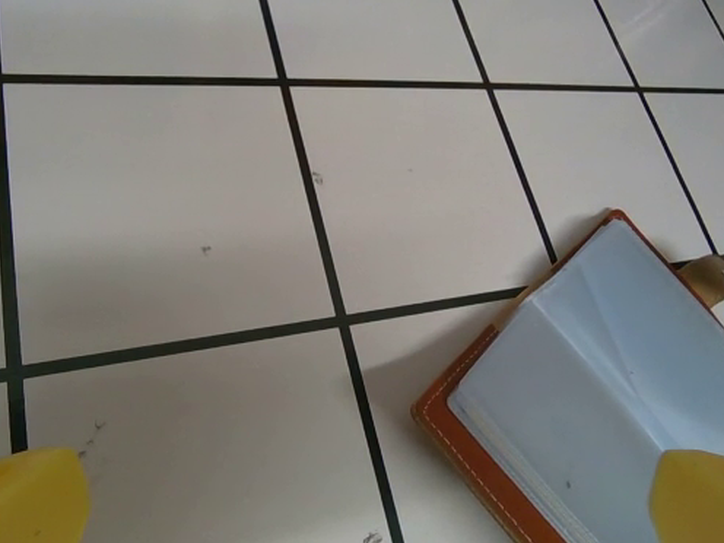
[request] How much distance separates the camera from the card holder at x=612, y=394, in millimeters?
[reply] 214
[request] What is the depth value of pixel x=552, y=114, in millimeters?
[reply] 277
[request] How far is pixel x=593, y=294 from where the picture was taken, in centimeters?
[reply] 23.0
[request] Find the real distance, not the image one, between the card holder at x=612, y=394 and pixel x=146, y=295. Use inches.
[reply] 6.6
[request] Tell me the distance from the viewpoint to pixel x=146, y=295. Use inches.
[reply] 7.1
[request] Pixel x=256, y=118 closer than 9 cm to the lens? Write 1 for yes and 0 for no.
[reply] 0
